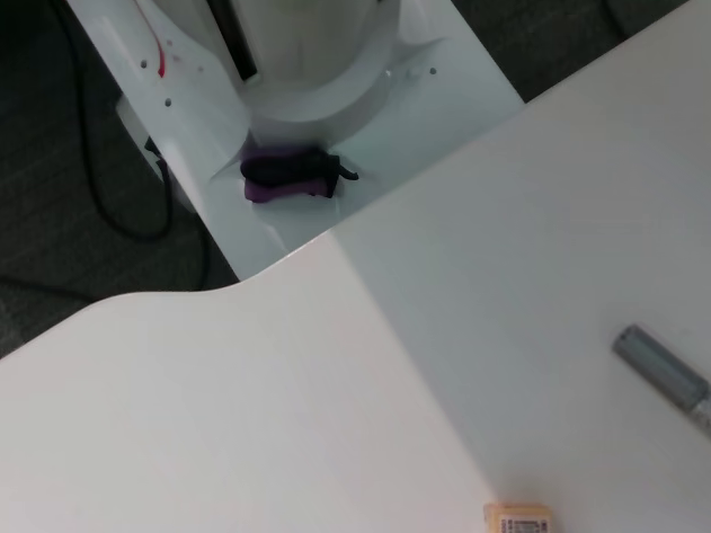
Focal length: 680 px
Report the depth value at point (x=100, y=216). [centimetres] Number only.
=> 107
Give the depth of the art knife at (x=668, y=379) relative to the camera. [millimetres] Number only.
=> 251
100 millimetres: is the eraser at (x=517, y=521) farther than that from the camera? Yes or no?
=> yes
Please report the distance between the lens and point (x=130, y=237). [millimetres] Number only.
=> 1066
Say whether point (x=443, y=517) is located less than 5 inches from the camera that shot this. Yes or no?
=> no
